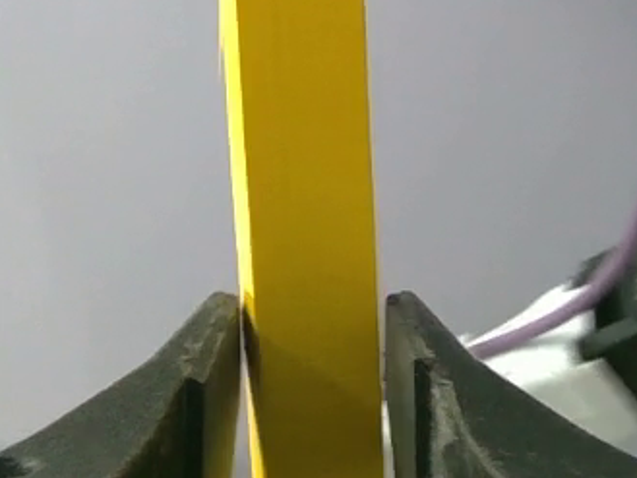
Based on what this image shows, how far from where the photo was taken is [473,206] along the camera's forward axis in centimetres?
75.1

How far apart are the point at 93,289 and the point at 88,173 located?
0.114 meters

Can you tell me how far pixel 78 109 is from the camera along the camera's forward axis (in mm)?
779

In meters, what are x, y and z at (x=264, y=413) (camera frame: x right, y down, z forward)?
(-0.008, 0.027, 0.132)

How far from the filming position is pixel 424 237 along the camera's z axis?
0.765 metres

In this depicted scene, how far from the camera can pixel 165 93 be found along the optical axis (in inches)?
30.06

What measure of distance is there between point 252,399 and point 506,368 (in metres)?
0.269

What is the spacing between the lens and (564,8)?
2.297ft

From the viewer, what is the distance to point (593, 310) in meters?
0.367

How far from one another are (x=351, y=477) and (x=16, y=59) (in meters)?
0.732

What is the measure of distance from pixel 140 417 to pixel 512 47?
2.217 feet

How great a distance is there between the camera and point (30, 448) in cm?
8.1

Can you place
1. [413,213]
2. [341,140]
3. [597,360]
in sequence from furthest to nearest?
[413,213] → [597,360] → [341,140]

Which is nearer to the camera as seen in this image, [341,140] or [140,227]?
[341,140]

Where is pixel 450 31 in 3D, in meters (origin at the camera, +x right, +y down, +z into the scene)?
(0.113, -0.178, 0.717)

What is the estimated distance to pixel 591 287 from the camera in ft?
1.225

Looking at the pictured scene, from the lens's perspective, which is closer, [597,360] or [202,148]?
[597,360]

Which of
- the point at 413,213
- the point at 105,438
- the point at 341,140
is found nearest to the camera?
the point at 105,438

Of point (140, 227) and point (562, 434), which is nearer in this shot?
point (562, 434)

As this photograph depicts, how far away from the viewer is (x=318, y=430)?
0.436 ft

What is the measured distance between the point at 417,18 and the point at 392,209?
6.69 inches

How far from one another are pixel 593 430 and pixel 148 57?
53.8cm

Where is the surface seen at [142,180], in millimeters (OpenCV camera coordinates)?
(-165, -55, 787)
